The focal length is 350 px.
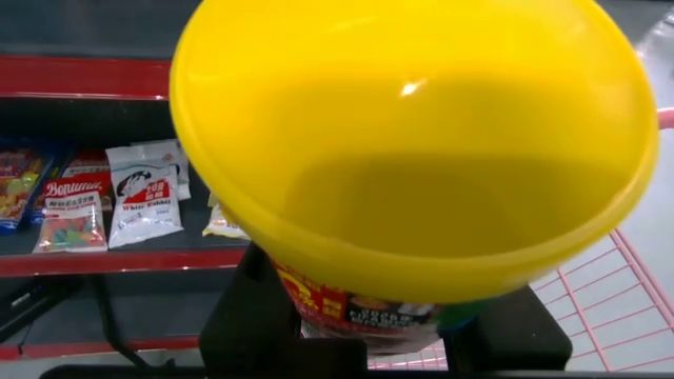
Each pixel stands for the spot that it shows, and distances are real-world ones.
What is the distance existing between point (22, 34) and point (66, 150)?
0.48 meters

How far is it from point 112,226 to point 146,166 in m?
0.14

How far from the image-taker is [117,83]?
341 mm

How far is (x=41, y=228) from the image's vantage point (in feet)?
2.09

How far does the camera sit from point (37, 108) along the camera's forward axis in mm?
699

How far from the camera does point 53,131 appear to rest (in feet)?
2.46

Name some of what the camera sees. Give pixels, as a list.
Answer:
- yellow lid (410,137)

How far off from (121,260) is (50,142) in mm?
333

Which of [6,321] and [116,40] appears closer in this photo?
[116,40]

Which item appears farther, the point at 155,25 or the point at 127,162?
the point at 127,162

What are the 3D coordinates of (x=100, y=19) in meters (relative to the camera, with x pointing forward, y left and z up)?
(0.382, 0.270, 0.195)

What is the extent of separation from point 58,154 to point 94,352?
546mm

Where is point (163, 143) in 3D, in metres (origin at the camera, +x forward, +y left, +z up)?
(0.727, 0.375, 0.102)

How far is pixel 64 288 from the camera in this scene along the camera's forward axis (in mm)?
940

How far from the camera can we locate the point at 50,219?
2.104 feet

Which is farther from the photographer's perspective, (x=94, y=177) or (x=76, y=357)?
(x=76, y=357)

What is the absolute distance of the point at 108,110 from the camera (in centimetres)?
72.9

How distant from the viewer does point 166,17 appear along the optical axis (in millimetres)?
395
